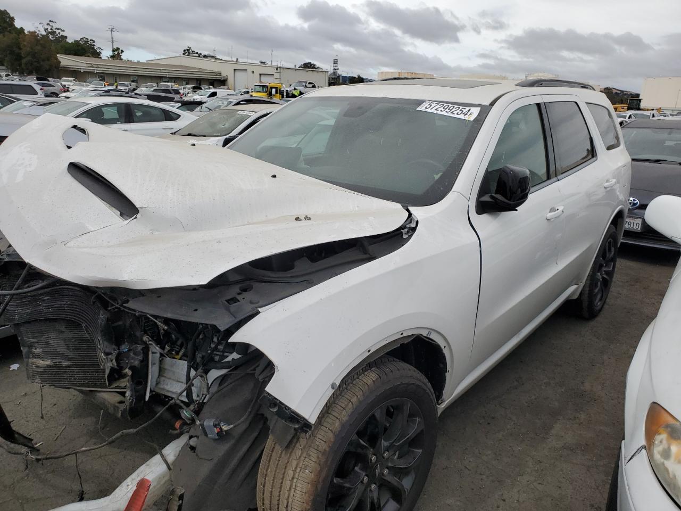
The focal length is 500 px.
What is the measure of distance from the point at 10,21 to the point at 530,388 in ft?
293

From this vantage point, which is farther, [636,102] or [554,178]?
[636,102]

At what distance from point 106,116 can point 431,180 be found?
9.19 m

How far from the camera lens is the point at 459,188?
90.0 inches

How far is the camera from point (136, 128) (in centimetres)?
982

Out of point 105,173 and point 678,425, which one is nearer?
point 678,425

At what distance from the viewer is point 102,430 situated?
272cm

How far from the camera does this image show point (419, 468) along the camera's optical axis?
7.10ft

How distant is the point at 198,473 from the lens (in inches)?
65.2

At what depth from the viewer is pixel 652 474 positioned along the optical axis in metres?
1.51

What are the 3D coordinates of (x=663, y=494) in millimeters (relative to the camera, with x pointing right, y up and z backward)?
(940, -695, -1439)

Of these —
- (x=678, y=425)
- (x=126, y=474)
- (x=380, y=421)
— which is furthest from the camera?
(x=126, y=474)

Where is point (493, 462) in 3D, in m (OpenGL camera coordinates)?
(0.82, -1.10, -2.65)

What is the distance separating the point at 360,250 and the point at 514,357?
2310mm

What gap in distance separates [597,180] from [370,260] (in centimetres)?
245

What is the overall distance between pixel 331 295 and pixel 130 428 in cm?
189

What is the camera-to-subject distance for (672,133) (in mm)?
7129

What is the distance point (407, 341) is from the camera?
200cm

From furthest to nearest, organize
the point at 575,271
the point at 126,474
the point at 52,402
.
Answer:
the point at 575,271 > the point at 52,402 > the point at 126,474

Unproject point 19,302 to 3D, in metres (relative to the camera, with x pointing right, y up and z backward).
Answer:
(-1.33, -0.20, -2.05)

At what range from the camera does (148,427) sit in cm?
267

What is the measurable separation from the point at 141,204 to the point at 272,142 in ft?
4.61

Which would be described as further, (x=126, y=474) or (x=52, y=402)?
(x=52, y=402)
